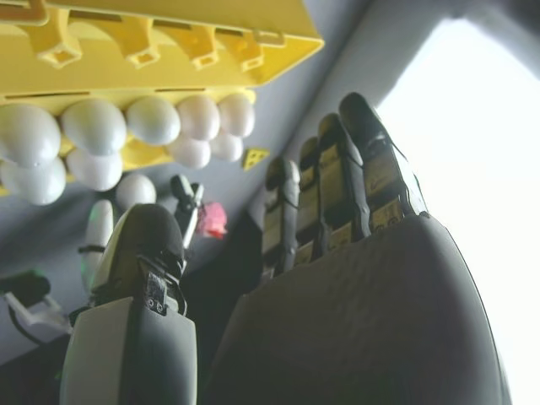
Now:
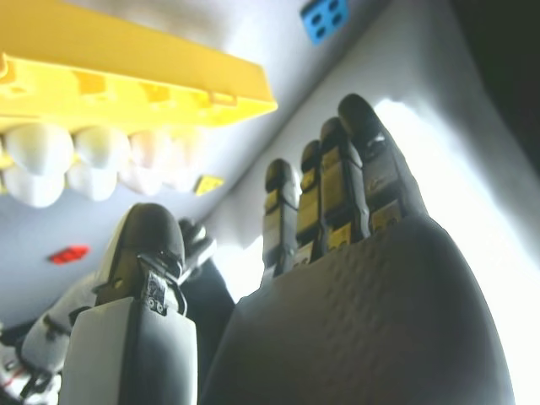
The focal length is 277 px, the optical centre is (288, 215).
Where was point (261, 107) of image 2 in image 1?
[307, 47]
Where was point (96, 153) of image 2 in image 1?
[148, 129]
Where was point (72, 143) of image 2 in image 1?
[123, 119]
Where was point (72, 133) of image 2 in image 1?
[122, 108]
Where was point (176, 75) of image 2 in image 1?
[217, 14]
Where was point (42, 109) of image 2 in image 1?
[90, 83]
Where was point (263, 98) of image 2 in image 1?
[308, 34]
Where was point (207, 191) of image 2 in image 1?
[254, 165]
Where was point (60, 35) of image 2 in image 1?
out of view
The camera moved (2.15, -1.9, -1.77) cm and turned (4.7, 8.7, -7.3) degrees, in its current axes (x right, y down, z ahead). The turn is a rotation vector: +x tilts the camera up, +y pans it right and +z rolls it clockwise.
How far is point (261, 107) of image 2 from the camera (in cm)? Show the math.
In image 1: (307, 47)
Lens distortion: small
With the camera's turn undone = (307, 47) rotated by (-4.7, -8.7, 7.3) degrees = (284, 78)
Disparity in y = 78 − 107 = -29 px
Pixels from centre = 78 − 215 = -137 px
Depth = (focal length × move down − pixels from centre × move ahead) ÷ disparity = (277 × (-1.9) − (-137) × (-1.77)) ÷ (-29) = (-526.3 − 242.49) ÷ (-29) = -768.79 ÷ (-29) = 26.5 cm
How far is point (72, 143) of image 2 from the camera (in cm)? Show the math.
In image 1: (123, 119)
Lens distortion: small
With the camera's turn undone = (123, 119) rotated by (-4.7, -8.7, 7.3) degrees = (80, 111)
Disparity in y = 111 − 143 = -32 px
Pixels from centre = 111 − 215 = -104 px
Depth = (focal length × move down − pixels from centre × move ahead) ÷ disparity = (277 × (-1.9) − (-104) × (-1.77)) ÷ (-32) = (-526.3 − 184.08) ÷ (-32) = -710.38 ÷ (-32) = 22.2 cm
